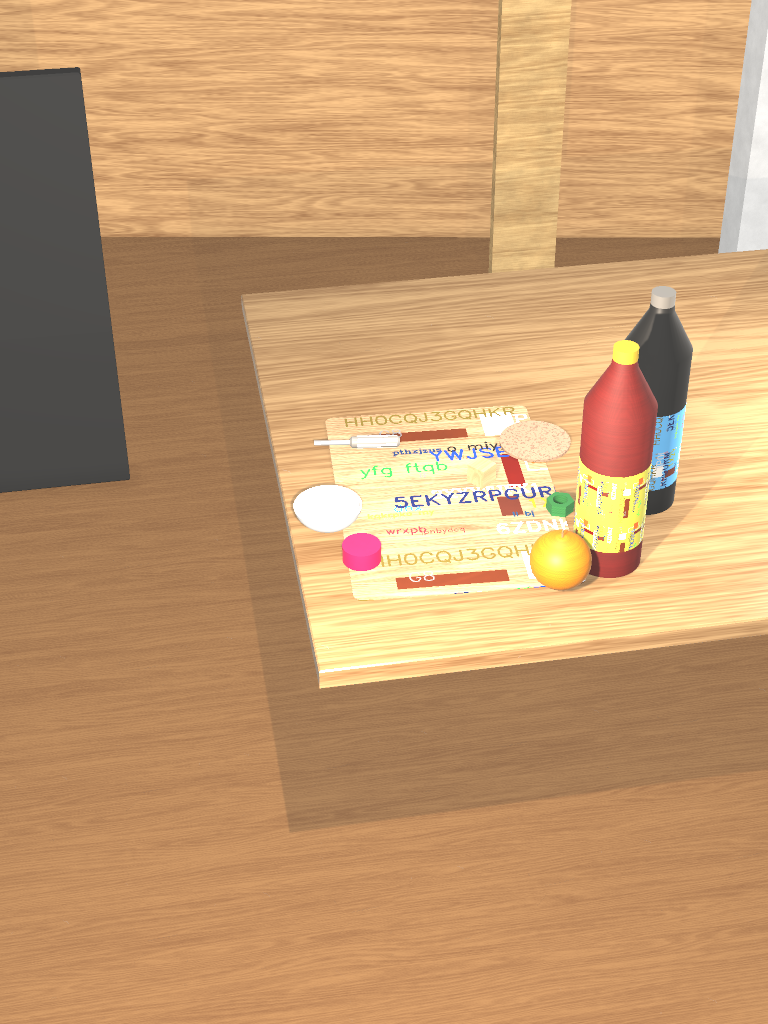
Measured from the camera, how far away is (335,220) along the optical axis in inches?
187.05

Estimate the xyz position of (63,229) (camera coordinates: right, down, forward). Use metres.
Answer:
(-0.680, -0.599, 3.353)

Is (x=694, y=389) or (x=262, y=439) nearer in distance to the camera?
(x=694, y=389)

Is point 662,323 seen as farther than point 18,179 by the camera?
No

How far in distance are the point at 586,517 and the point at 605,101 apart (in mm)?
2846

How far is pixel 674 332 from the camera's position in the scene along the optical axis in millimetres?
1966

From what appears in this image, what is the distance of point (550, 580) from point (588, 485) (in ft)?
0.41

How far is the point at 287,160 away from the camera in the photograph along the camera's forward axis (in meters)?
4.64

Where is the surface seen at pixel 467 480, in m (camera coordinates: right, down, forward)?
(0.114, -0.043, 2.166)

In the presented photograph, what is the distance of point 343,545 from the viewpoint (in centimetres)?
201.4

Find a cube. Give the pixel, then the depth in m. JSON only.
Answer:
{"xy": [481, 472], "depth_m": 2.139}

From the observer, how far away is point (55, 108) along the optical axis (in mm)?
3198

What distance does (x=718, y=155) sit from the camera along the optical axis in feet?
15.13

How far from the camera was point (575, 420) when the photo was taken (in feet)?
7.52

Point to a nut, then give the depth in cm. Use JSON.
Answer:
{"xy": [560, 504], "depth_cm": 209.4}

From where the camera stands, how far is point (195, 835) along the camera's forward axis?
2853mm

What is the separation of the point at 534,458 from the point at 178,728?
1173mm

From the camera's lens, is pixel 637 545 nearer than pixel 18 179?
Yes

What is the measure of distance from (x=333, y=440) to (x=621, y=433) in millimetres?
506
